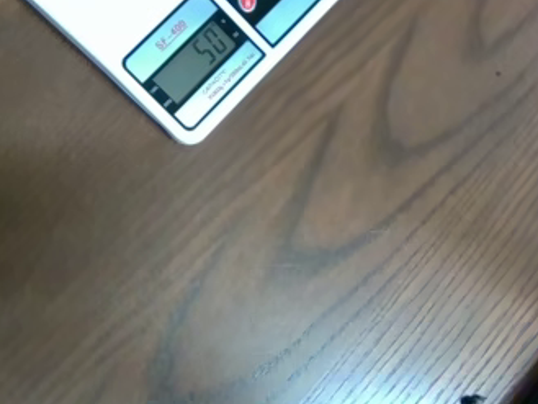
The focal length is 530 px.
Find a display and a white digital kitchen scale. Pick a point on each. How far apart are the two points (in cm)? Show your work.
Display: pixel (208, 48), depth ≈ 30.8 cm
White digital kitchen scale: pixel (187, 22), depth ≈ 30.6 cm
Offset across the image ≈ 1.9 cm
Depth offset = 30.8 - 30.6 = 0.2 cm
Total distance = √(offset across the image² + depth offset²) = √(1.9² + 0.2²) = 1.9 cm
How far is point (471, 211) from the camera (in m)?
0.337
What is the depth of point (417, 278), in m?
0.328
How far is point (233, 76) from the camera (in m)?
0.310
